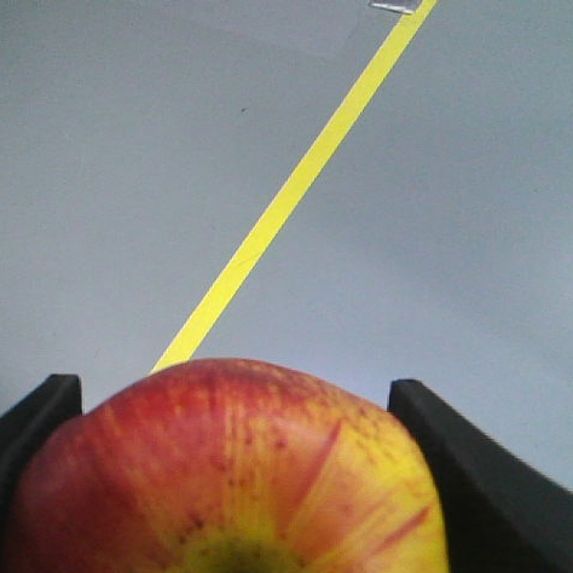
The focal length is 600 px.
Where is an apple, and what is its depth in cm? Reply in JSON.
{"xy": [224, 468], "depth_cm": 8.4}
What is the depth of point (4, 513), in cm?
8.6
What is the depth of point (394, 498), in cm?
8.6
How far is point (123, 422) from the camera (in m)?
0.091
